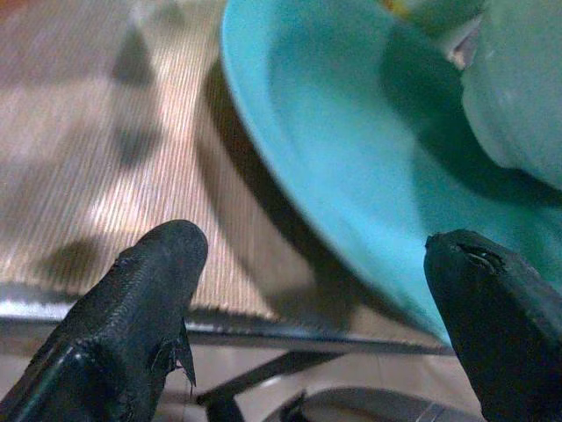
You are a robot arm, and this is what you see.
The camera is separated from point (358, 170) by 17 centimeters.
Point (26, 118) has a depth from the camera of 11 centimeters.
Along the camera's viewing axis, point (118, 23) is 15 centimeters out.
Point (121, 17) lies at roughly 15 centimeters from the camera.
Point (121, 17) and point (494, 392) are 19 centimeters apart.
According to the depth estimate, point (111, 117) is 12 centimeters from the camera.
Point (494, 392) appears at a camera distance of 7 centimeters.
